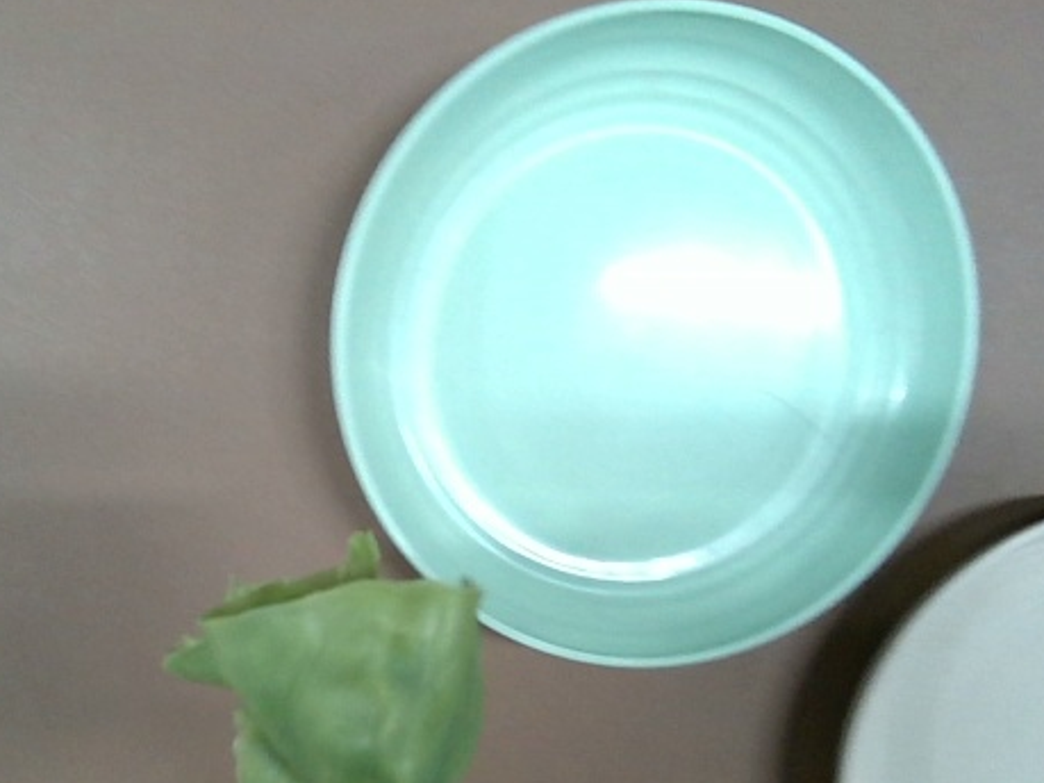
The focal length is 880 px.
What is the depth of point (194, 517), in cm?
28.8
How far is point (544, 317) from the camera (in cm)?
27.9
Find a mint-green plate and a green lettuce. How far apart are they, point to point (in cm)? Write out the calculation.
Mint-green plate: pixel (656, 328), depth ≈ 28.3 cm
Green lettuce: pixel (349, 715), depth ≈ 12.5 cm
Offset in the image plane ≈ 11.9 cm
Depth offset = 28.3 - 12.5 = 15.8 cm
Distance = √(offset in the image plane² + depth offset²) = √(11.9² + 15.8²) = 19.8 cm
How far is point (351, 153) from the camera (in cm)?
27.1
